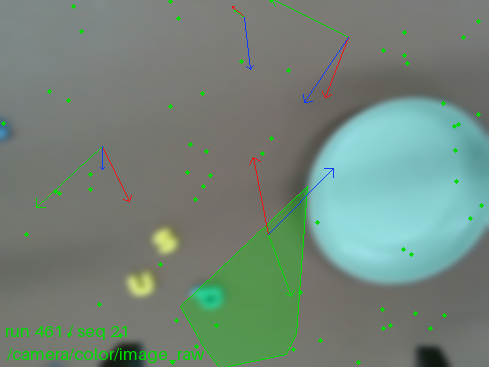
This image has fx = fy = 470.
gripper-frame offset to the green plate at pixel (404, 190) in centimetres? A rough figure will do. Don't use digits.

eleven centimetres right, two centimetres up and thirty-three centimetres forward

